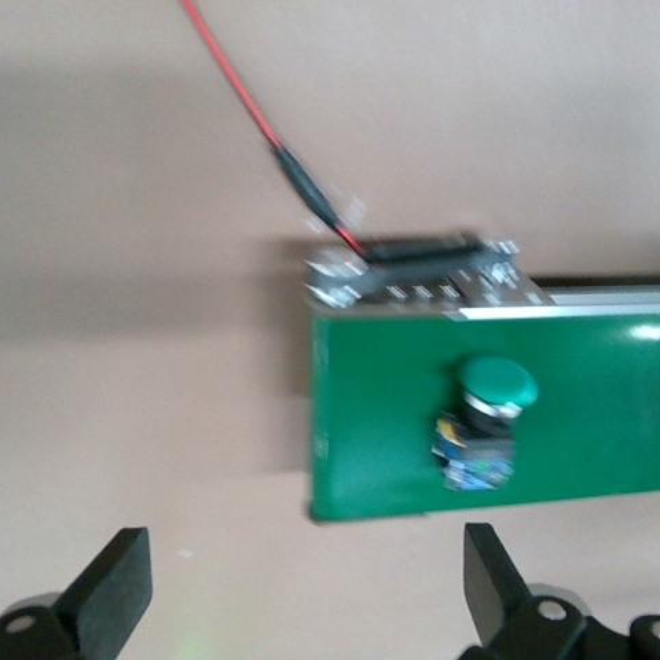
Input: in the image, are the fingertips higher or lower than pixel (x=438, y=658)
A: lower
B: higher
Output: B
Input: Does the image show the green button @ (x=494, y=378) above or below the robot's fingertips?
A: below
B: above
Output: B
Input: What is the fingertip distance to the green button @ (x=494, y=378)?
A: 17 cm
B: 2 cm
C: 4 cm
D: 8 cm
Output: A
